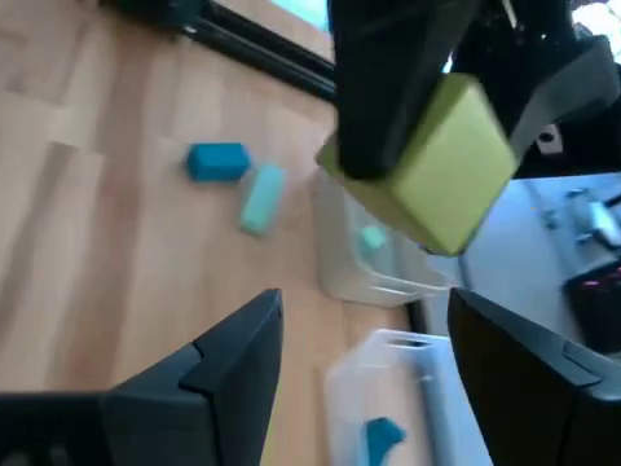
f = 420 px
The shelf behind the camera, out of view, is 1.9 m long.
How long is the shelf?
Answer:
1.9 m
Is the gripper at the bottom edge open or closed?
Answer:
The gripper is open.
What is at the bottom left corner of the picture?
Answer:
It is a black gripper finger.
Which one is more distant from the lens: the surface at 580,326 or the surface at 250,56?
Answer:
The surface at 580,326
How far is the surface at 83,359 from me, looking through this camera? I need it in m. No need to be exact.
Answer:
Approximately 0.32 m
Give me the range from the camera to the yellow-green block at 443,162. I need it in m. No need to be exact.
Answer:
Approximately 0.10 m
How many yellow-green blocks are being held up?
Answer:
One yellow-green block is being held up.
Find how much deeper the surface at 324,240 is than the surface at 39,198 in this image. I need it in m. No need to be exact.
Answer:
Approximately 0.12 m
